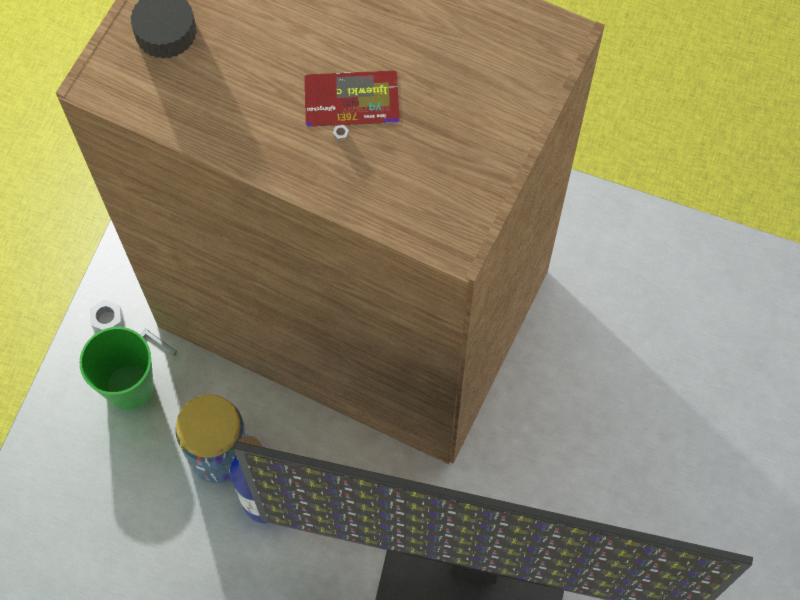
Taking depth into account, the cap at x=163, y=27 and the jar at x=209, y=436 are 1.9 ft apart.
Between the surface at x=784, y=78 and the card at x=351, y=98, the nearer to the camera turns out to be the card at x=351, y=98.
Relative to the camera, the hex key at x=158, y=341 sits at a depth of 6.4 ft.
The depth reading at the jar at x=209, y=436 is 5.9 ft.
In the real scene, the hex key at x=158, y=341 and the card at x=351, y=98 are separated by 2.2 ft, point to point.
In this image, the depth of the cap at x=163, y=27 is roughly 4.6 ft.
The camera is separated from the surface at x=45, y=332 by 8.6 ft.
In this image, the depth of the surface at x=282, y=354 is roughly 5.9 ft.
